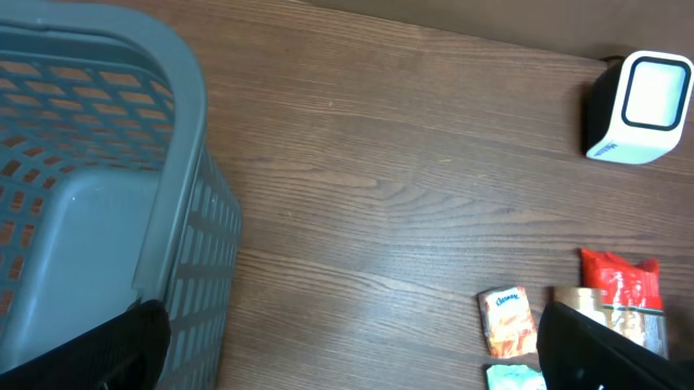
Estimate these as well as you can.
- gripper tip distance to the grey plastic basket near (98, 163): 438 millimetres
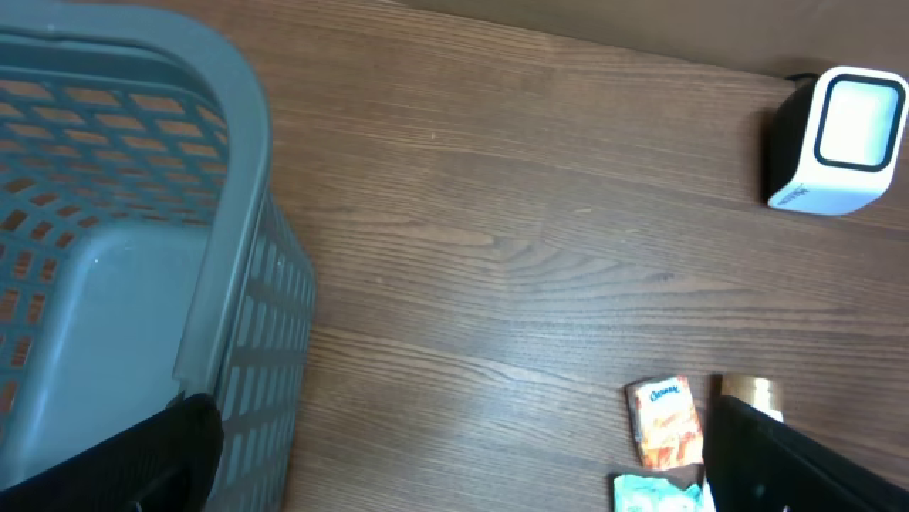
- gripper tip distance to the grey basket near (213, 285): 118 millimetres
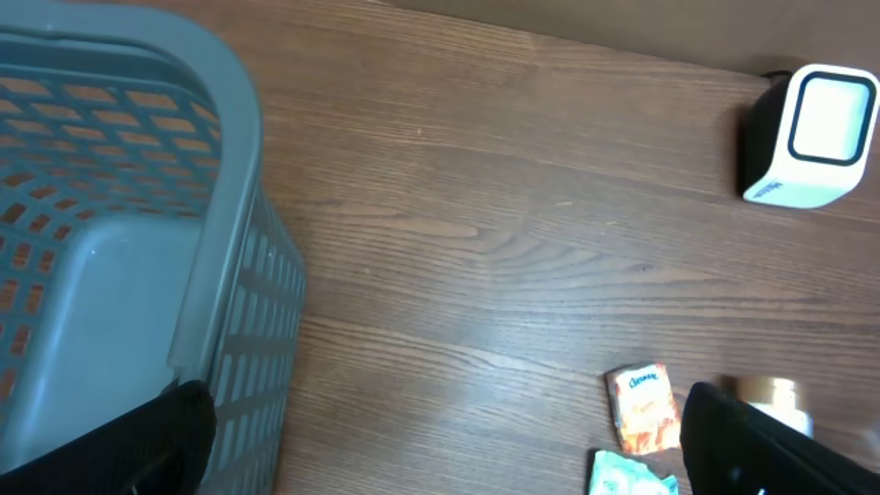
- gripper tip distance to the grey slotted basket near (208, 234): 126 millimetres
